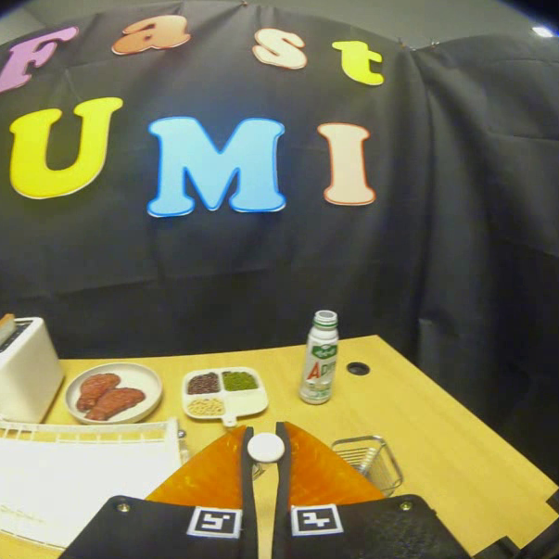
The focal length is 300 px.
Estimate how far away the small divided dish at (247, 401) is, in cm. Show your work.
True size ≈ 15.7 cm
Edges: (181, 400), (266, 394)
Apparent size = √((266 − 181)² + (400 − 394)²) = 85 px
Depth = focal length × true size ÷ apparent size = 300 × 15.7 ÷ 85 = 55.4 cm
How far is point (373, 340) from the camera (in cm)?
79.6
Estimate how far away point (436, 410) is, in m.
0.492
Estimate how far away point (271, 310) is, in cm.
87.9
